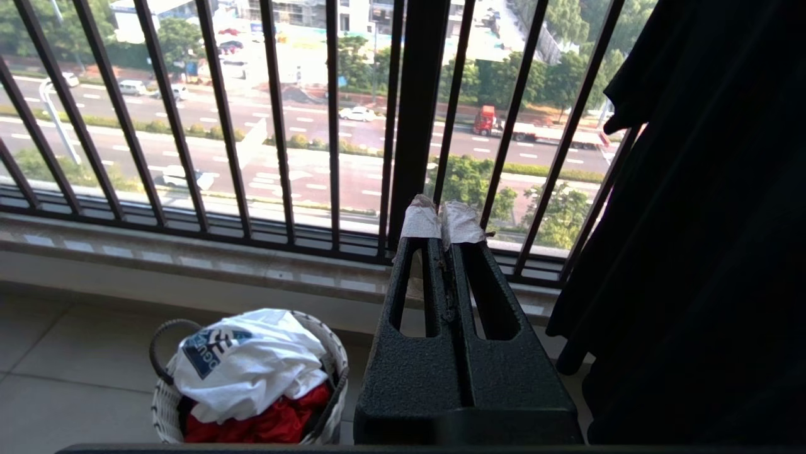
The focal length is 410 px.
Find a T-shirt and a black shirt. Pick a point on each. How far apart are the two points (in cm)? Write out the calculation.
T-shirt: pixel (252, 362), depth ≈ 76.6 cm
Black shirt: pixel (711, 221), depth ≈ 39.7 cm
Offset in the image plane ≈ 63.9 cm
Depth offset = 76.6 - 39.7 = 36.9 cm
Distance = √(offset in the image plane² + depth offset²) = √(63.9² + 36.9²) = 73.8 cm
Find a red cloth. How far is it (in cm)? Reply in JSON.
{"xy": [264, 423], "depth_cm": 75.0}
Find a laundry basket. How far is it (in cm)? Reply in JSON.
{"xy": [165, 409], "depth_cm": 81.2}
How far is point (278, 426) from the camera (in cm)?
75.4
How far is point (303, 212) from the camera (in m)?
1.15
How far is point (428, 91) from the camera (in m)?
0.87
